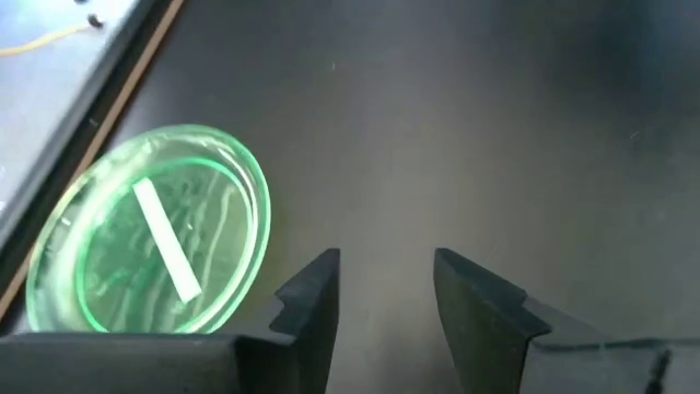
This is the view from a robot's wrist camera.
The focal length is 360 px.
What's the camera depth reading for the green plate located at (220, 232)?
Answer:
9 inches
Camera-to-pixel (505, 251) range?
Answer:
7 inches
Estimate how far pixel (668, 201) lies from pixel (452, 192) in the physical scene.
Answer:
4 inches
